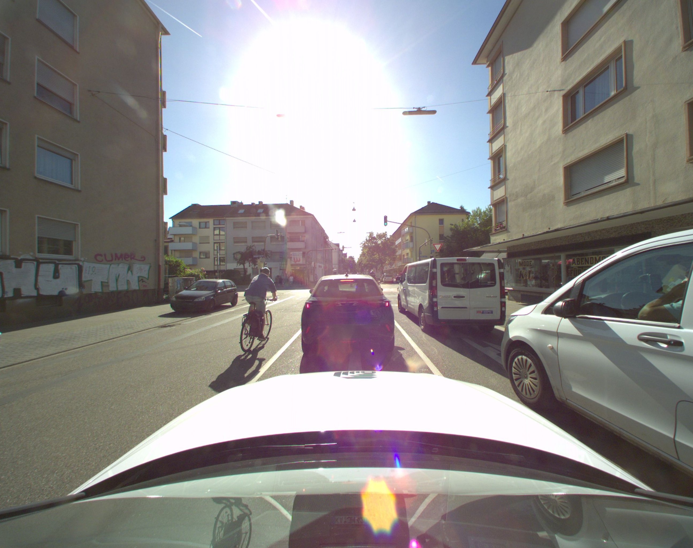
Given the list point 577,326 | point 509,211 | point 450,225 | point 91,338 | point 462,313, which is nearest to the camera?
point 577,326

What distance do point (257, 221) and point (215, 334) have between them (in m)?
44.1

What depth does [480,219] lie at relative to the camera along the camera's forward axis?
163ft

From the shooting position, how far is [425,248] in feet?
154

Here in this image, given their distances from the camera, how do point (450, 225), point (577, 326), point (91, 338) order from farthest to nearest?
point (450, 225)
point (91, 338)
point (577, 326)

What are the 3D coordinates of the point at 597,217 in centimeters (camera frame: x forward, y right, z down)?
(874, 828, -184)

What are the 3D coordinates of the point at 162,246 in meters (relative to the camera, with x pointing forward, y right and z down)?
(14.80, -10.77, -1.44)

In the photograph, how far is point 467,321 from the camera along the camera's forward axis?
6.14 metres

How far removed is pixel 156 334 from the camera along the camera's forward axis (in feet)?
23.9

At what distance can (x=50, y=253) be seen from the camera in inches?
394

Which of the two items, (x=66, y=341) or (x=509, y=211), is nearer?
(x=66, y=341)

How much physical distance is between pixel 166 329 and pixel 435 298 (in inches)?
312

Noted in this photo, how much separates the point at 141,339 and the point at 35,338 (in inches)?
108

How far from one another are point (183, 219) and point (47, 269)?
146 feet

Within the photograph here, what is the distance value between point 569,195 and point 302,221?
137ft

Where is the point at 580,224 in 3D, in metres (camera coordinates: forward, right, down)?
(8.04, 7.09, -1.46)

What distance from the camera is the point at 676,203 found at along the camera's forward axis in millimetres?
5670

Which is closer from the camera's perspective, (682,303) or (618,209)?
(682,303)

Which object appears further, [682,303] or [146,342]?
[146,342]

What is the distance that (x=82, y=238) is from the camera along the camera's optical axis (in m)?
10.5

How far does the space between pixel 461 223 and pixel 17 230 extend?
163ft

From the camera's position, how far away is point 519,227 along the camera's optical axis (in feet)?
42.1

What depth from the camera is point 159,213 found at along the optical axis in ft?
47.6
